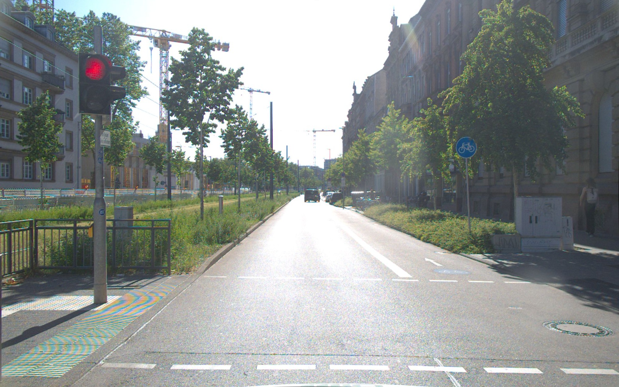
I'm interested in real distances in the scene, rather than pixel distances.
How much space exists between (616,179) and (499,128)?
20.1ft

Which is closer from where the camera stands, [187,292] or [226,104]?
[187,292]

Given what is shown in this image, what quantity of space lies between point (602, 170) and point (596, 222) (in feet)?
8.85

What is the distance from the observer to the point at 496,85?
49.2ft

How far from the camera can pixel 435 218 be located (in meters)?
22.3

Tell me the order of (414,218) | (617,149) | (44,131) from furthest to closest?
1. (44,131)
2. (414,218)
3. (617,149)

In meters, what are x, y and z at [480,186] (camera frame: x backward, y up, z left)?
(-32.00, 0.24, -10.22)

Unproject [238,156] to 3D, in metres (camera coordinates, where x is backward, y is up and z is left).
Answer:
(-26.48, 1.64, 3.87)

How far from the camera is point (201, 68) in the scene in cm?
1616

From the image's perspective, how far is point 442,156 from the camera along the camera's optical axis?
84.7 feet

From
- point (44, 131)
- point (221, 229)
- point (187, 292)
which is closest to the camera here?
point (187, 292)

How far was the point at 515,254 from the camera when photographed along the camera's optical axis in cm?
1330

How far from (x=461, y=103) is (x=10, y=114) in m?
40.8

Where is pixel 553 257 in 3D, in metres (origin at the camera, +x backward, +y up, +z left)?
(-12.43, -1.53, -5.70)

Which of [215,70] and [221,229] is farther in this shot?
[215,70]

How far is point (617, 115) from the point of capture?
1764 centimetres

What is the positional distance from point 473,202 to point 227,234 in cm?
2218

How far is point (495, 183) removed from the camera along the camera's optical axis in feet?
97.3

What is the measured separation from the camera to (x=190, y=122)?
1615 cm

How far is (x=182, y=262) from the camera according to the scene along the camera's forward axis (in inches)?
399

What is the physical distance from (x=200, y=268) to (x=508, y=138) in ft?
30.4

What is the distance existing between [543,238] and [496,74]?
4.68 metres

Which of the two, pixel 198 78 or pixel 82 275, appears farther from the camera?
pixel 198 78
